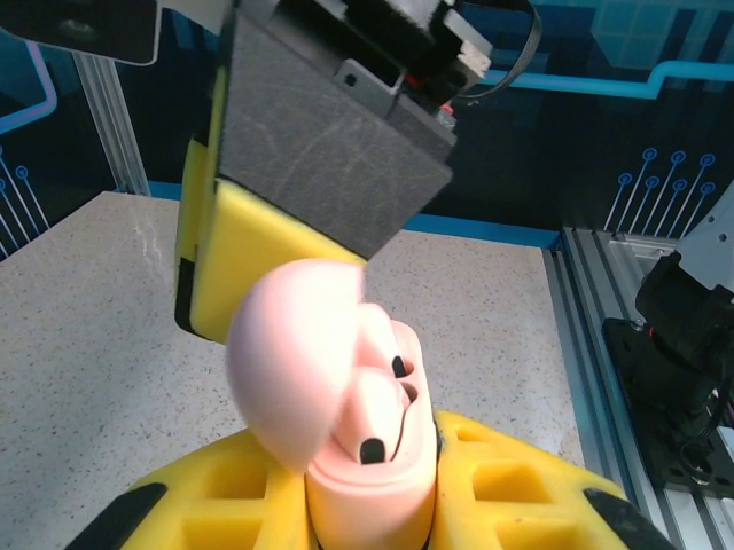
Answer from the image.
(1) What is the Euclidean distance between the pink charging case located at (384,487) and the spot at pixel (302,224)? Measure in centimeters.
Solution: 5.3 cm
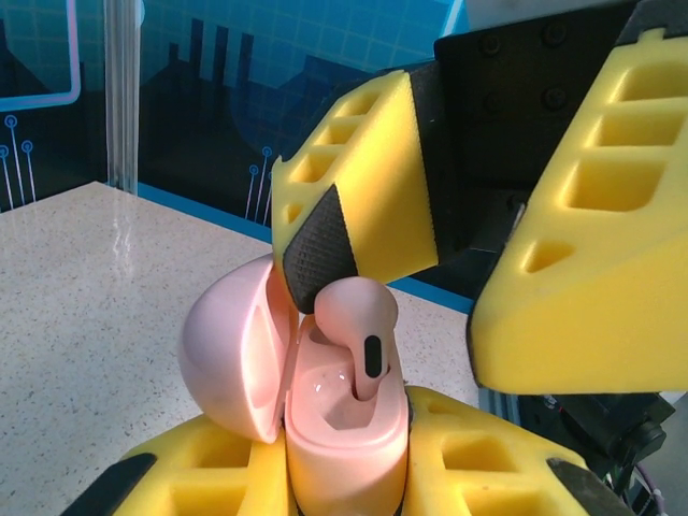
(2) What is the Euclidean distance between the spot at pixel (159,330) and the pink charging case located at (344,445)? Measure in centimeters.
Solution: 46.8 cm
